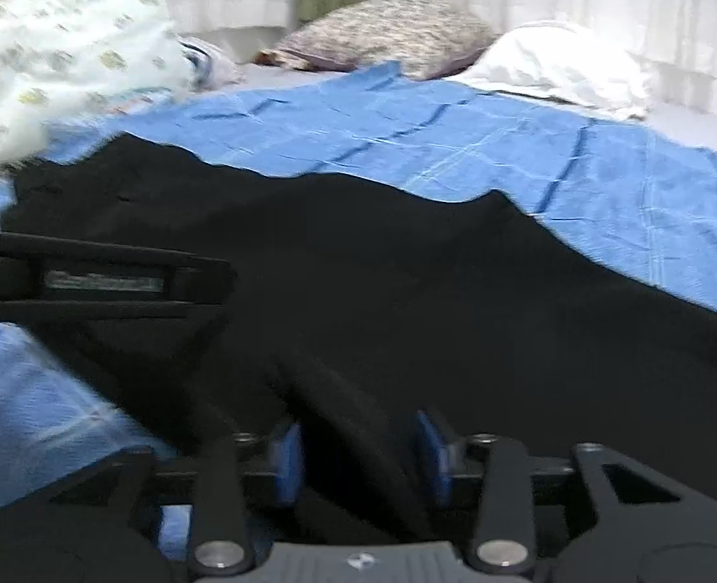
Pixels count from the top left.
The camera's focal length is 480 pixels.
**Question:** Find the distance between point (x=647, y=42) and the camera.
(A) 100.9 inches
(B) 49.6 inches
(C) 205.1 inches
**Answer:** (B)

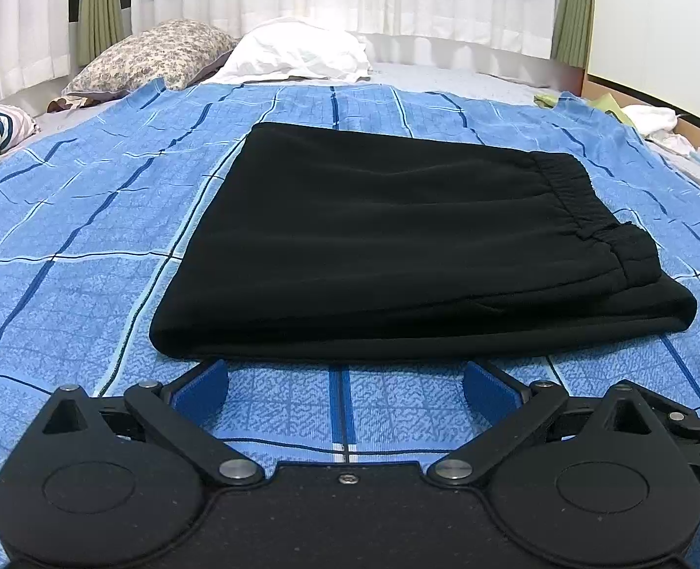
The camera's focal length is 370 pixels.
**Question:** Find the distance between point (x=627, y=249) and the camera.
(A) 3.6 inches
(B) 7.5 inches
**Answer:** (B)

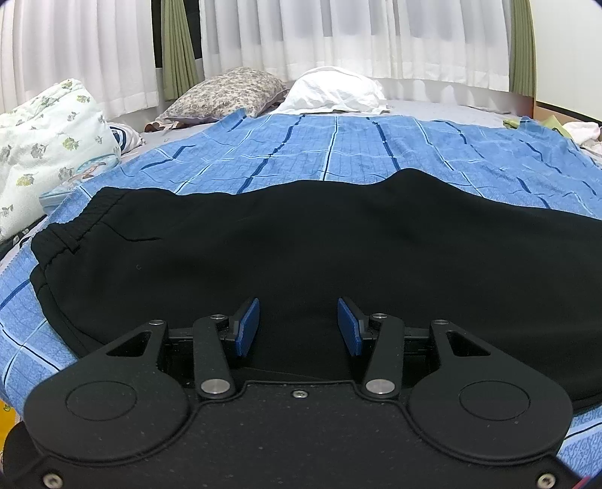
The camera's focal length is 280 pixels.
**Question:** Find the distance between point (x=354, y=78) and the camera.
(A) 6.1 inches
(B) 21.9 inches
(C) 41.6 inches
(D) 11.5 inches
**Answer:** (C)

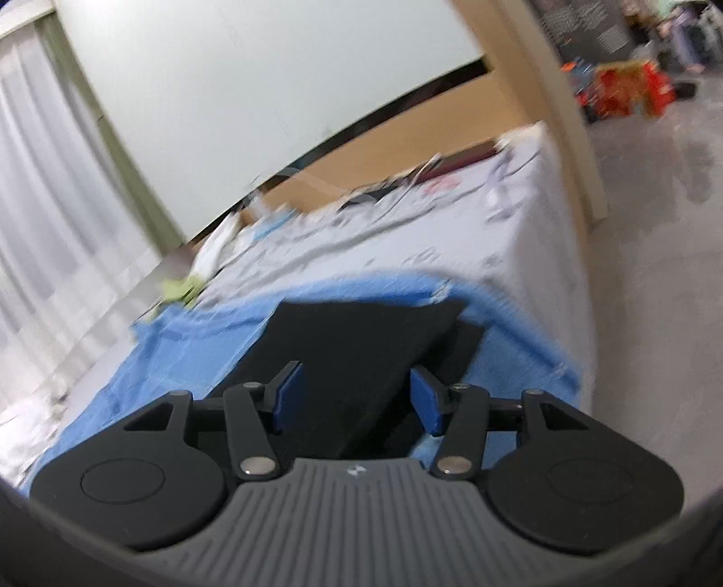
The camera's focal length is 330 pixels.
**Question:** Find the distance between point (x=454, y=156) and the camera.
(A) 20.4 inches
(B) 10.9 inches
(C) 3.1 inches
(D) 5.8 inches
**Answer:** (A)

